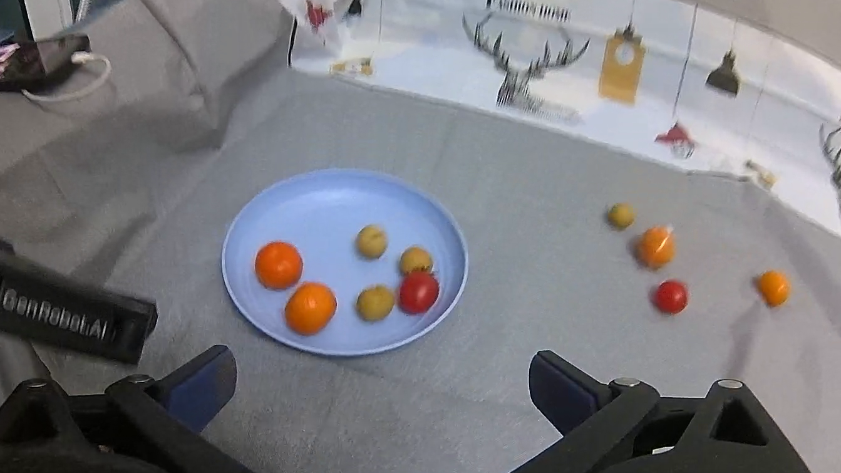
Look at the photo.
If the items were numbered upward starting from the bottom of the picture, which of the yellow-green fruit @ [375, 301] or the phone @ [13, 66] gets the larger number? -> The phone.
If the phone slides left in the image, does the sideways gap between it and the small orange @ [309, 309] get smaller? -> No.
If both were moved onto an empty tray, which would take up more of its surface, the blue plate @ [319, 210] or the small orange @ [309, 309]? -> The blue plate.
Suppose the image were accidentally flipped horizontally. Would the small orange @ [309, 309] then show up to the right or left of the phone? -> Left.
